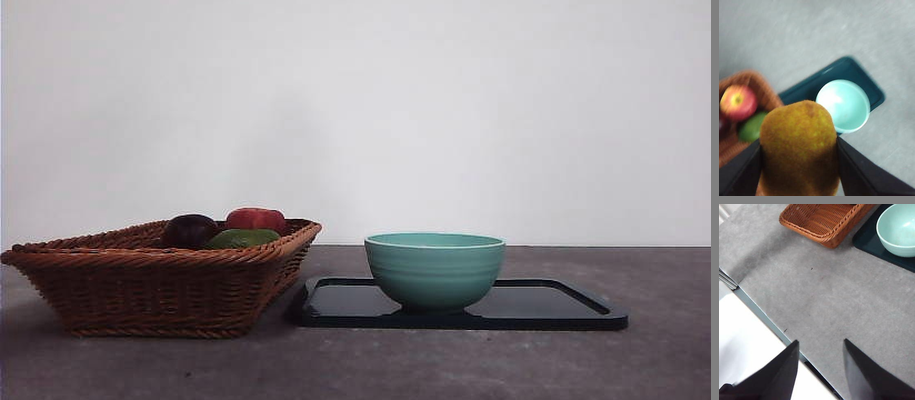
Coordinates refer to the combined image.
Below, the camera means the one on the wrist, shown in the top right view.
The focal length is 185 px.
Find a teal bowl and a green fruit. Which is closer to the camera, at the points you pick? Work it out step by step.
Teal bowl: pixel (843, 105), depth ≈ 46.3 cm
Green fruit: pixel (750, 128), depth ≈ 36.0 cm
Depths: 36.0 < 46.3
Closer: green fruit
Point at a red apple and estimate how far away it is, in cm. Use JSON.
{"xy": [738, 102], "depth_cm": 35.7}
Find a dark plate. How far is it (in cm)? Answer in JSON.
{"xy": [801, 91], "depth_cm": 46.9}
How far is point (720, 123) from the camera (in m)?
0.355
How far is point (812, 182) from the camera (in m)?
0.100
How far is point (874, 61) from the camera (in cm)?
53.9
